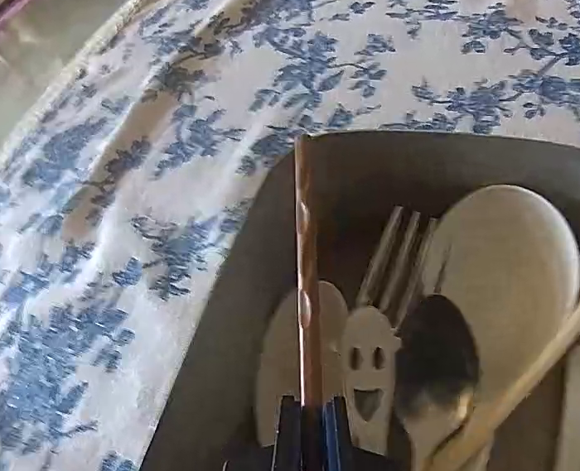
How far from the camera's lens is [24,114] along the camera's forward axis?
40.7 centimetres

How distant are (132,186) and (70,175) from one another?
63 mm

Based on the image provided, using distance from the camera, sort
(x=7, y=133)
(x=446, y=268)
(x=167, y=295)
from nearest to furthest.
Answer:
1. (x=446, y=268)
2. (x=167, y=295)
3. (x=7, y=133)

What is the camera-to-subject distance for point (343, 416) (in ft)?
0.355

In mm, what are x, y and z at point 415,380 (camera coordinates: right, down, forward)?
(38, 44, 148)

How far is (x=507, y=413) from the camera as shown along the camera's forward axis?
13.0cm

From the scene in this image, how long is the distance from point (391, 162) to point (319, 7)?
0.720ft

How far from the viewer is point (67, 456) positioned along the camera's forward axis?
0.615 ft

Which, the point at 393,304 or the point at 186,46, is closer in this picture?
the point at 393,304

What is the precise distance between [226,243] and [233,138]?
72 millimetres

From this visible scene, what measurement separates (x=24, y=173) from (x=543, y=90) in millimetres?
339

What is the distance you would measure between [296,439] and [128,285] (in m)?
0.155

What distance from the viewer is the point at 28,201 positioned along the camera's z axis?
0.313m

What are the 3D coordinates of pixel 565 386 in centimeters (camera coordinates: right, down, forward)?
(8.5, 4.5, 13.7)

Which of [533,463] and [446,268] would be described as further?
[446,268]

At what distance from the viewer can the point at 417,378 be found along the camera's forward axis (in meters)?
0.148

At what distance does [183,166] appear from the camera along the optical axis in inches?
10.73

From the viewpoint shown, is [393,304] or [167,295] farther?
[167,295]

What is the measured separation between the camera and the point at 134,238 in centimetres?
25.0

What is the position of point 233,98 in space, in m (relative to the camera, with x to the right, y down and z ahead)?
(-0.034, -0.082, 0.297)

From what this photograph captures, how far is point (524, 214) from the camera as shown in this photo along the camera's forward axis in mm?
151

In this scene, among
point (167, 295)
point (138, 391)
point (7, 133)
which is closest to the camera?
point (138, 391)
